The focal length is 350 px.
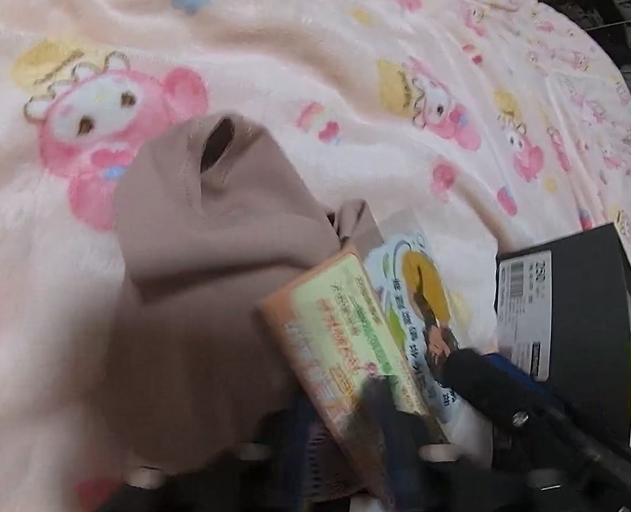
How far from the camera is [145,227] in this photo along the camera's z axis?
100 millimetres

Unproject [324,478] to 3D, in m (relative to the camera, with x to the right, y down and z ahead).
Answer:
(0.002, 0.081, 0.110)

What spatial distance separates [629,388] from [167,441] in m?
0.239

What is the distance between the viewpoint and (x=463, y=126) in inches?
9.31

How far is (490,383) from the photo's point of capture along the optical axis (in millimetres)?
109

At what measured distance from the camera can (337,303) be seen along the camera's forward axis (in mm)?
117

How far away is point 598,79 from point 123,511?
3.607 feet

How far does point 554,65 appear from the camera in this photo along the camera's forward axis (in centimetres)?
53.5

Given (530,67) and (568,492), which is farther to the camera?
(530,67)

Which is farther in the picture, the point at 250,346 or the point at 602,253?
the point at 602,253

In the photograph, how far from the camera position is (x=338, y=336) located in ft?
0.372

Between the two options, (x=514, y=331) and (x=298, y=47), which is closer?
(x=298, y=47)

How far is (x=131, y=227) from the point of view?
0.323 feet

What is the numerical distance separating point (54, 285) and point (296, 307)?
81 millimetres

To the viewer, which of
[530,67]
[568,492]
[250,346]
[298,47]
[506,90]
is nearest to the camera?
[568,492]

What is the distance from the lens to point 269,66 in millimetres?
160

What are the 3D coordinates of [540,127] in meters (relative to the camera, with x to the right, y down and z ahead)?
(0.281, -0.175, 0.362)

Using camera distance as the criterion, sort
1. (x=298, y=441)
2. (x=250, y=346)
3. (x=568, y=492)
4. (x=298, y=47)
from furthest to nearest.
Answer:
(x=298, y=47) > (x=250, y=346) > (x=298, y=441) > (x=568, y=492)

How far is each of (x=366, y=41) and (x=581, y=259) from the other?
0.208m

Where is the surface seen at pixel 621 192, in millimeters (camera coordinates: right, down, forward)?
(584, -147, 483)

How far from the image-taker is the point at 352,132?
181 mm

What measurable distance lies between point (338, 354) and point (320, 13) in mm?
194

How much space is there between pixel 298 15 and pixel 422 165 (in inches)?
4.62
